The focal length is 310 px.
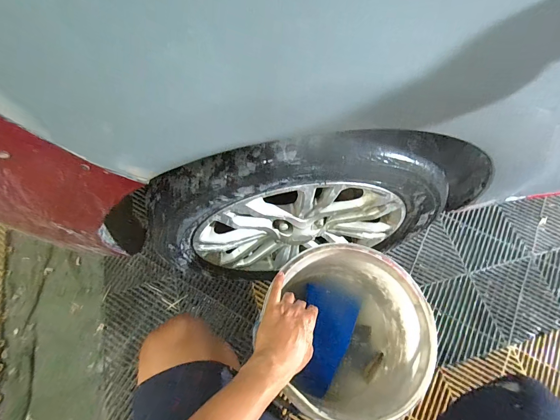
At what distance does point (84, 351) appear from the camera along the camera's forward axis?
0.785 metres

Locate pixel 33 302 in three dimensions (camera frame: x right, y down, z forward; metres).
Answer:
(-0.682, 0.257, 0.853)

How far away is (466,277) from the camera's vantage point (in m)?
0.893

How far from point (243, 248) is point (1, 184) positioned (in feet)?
1.360

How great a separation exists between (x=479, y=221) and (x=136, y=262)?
1.014m

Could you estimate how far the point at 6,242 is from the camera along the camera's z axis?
905 millimetres

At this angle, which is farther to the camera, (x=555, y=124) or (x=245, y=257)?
(x=245, y=257)

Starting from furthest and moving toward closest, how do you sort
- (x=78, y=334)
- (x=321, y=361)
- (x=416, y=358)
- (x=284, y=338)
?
(x=78, y=334) → (x=321, y=361) → (x=416, y=358) → (x=284, y=338)

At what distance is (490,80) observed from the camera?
294mm

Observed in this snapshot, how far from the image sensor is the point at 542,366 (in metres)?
0.825

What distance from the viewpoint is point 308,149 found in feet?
1.274

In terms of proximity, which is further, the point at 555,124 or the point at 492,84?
the point at 555,124

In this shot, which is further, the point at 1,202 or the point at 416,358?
the point at 416,358

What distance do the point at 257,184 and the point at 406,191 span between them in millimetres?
240

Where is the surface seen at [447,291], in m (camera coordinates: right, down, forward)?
(0.460, 0.224, 0.868)

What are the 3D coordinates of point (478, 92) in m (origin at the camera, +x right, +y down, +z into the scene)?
(0.187, -0.111, 0.303)

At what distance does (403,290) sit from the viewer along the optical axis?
0.590 m

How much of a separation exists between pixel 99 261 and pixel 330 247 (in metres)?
0.674

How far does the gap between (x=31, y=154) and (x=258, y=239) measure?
0.406 metres

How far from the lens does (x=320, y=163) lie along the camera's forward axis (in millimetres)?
395

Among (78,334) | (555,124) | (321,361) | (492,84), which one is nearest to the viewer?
(492,84)

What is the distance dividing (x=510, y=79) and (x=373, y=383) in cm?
60.8

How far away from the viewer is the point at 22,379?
2.530 feet
